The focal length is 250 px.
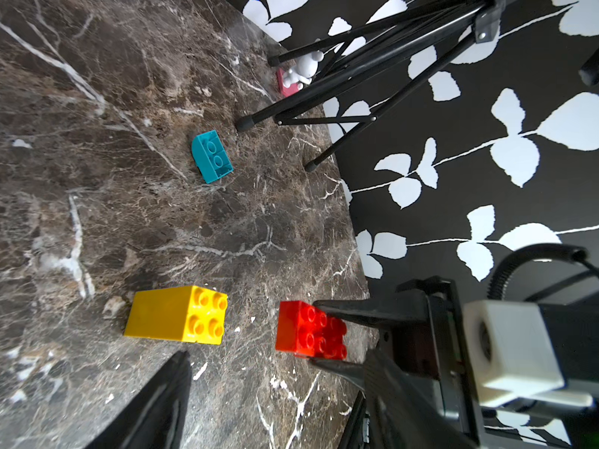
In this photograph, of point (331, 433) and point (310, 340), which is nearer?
point (310, 340)

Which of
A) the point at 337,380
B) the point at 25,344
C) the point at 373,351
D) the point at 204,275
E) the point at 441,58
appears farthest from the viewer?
the point at 337,380

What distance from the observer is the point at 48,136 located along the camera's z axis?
0.161m

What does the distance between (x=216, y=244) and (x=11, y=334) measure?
17.1cm

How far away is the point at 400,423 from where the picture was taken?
7.5 cm

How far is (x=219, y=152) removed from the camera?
0.930 ft

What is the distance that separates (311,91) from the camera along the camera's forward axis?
1.097ft

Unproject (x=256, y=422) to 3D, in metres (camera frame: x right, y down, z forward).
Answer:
(-0.050, 0.208, 0.284)

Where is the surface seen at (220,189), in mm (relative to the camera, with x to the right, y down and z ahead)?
(-99, -41, 302)

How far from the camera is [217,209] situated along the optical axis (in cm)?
29.2

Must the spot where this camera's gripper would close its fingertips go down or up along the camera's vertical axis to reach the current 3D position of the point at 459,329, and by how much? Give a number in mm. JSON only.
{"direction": "down", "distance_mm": 20}

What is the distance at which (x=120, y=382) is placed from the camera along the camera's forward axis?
0.176 m

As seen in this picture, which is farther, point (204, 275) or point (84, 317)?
point (204, 275)

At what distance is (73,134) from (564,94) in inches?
32.72

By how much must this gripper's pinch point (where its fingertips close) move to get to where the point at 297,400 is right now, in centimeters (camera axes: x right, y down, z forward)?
(0.5, 18.2, 26.2)

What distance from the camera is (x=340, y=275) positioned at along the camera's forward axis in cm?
58.1

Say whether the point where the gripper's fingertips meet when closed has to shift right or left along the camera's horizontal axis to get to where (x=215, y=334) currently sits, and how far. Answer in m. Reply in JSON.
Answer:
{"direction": "left", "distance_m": 0.047}

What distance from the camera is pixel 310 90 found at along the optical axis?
334 mm

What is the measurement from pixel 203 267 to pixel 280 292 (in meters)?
0.142

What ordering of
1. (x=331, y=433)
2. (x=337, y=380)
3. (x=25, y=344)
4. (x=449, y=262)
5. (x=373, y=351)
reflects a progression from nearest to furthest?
(x=373, y=351) < (x=25, y=344) < (x=331, y=433) < (x=337, y=380) < (x=449, y=262)

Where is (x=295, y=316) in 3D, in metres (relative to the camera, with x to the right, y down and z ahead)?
(-0.004, 0.060, 0.177)

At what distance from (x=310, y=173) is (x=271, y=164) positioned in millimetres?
150

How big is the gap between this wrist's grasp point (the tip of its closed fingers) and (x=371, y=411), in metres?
0.038

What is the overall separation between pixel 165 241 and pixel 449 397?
24.1 cm

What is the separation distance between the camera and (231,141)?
337 millimetres

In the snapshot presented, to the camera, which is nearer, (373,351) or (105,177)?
(373,351)

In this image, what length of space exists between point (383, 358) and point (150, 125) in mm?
265
